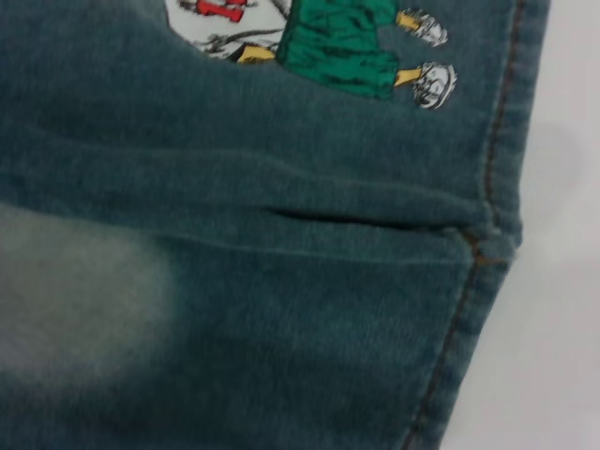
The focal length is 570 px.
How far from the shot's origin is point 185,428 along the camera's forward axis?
22.8cm

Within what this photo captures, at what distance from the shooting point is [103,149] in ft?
0.723

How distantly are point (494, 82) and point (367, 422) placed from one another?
0.170 m

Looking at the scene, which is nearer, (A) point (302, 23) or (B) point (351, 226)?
(B) point (351, 226)

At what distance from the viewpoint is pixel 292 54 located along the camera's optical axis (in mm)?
271

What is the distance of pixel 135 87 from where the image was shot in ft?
0.838

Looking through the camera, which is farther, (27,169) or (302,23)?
(302,23)

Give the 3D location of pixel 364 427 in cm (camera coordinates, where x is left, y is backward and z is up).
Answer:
(-2.4, -23.5, -8.3)

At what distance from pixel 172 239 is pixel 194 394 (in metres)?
0.065

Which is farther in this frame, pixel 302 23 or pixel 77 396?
pixel 302 23

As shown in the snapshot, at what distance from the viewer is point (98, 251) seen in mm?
240

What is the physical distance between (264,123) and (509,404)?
16.3 cm

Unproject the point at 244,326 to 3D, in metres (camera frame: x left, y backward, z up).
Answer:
(0.026, -0.239, -0.042)

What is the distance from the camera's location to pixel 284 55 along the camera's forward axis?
27.1 centimetres

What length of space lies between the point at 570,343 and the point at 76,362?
210 millimetres

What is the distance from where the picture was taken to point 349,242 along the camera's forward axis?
0.219 metres

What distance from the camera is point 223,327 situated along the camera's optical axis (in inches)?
9.39

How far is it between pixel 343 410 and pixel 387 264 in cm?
6.5

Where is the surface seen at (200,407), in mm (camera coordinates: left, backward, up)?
(43, -230, -73)

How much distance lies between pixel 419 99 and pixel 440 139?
2.2cm

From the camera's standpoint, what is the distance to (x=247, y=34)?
0.272 meters
